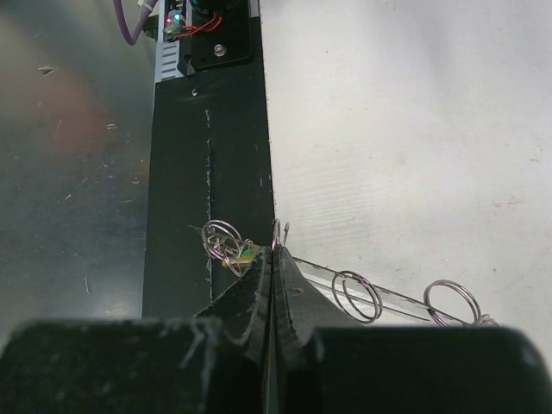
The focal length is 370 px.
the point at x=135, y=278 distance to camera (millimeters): 349
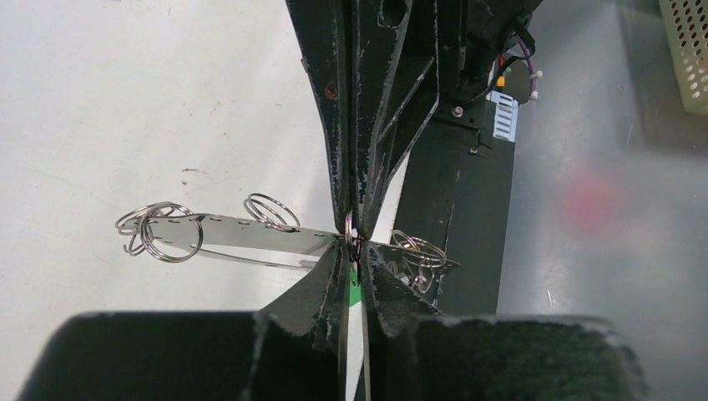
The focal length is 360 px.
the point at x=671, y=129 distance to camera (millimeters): 502
